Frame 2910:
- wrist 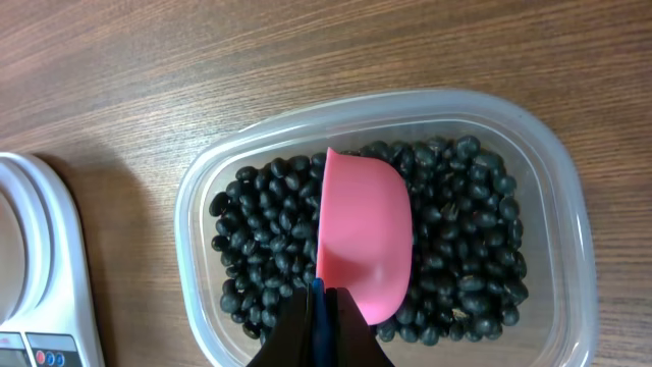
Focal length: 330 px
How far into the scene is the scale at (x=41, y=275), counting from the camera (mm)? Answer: 259mm
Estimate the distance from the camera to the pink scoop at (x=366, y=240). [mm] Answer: 121mm
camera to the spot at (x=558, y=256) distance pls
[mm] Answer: 105mm
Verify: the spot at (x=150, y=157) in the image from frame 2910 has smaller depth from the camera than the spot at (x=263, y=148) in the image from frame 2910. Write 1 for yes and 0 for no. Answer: 0
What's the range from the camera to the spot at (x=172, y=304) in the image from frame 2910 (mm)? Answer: 257mm
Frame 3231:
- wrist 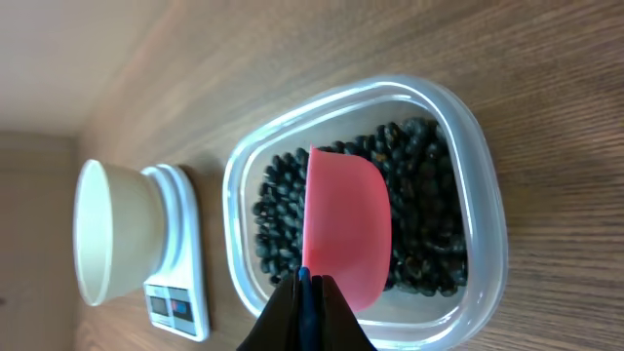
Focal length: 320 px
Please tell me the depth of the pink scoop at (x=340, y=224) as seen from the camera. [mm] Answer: 121mm
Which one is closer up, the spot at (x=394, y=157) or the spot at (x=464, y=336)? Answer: the spot at (x=464, y=336)
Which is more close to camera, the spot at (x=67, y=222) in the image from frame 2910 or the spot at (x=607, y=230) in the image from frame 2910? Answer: the spot at (x=607, y=230) in the image from frame 2910
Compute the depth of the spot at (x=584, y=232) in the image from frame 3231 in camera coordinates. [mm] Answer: 143mm
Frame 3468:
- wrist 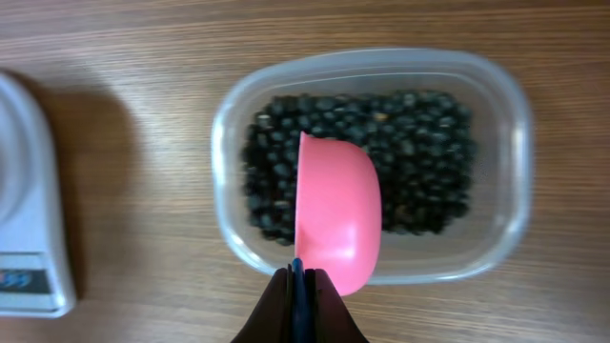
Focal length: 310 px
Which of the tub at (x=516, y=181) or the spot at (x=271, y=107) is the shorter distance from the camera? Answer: the tub at (x=516, y=181)
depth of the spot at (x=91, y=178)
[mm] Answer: 266mm
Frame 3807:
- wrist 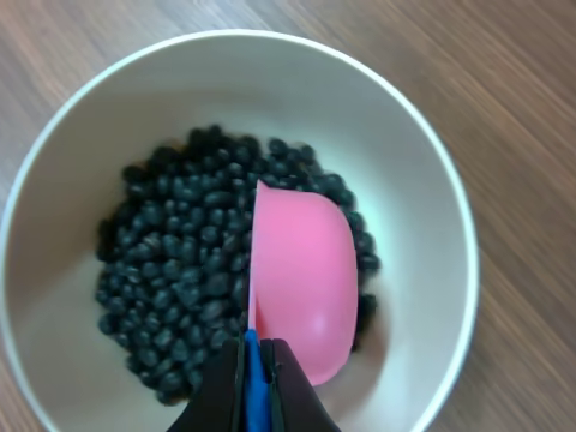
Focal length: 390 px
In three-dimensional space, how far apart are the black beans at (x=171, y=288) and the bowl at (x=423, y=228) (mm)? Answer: 111mm
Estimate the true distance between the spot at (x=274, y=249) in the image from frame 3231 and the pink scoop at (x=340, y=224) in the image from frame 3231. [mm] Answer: 99mm
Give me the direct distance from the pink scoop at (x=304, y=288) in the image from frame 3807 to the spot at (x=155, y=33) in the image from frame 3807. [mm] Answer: 223mm
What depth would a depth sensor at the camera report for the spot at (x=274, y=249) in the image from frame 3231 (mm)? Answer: 209mm
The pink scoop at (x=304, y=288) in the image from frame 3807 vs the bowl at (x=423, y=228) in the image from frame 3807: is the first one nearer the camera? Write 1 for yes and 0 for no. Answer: 1
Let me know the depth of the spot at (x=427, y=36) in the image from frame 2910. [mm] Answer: 179mm
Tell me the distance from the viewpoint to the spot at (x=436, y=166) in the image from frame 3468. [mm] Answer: 189mm
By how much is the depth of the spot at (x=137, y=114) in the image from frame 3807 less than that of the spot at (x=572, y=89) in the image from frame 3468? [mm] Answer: 38mm
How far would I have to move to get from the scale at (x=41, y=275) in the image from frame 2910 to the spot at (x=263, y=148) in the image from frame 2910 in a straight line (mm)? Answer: 246mm
